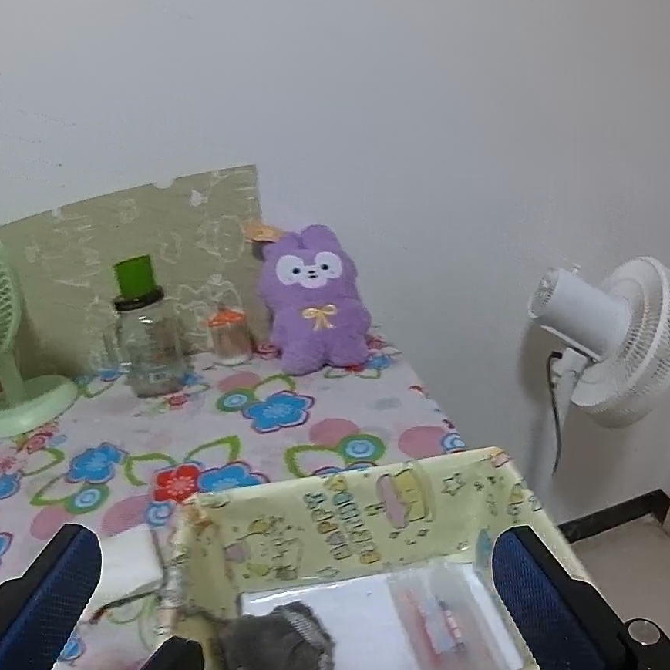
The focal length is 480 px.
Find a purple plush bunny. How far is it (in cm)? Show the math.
Position in the image: (322, 320)
Edges: (272, 310), (356, 290)
Span in pixels = √((356 - 272)² + (310 - 290)²) = 86 px
Real span ≈ 11.8 cm
Distance = focal length · real span / span in pixels = 480 · 11.8 / 86 = 65.9 cm
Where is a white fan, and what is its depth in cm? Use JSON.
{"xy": [627, 330], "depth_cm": 58.8}
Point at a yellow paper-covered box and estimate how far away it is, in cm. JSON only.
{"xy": [344, 525], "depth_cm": 28.1}
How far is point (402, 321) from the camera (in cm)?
77.6
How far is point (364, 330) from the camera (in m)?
0.639
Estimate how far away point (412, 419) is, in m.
0.498
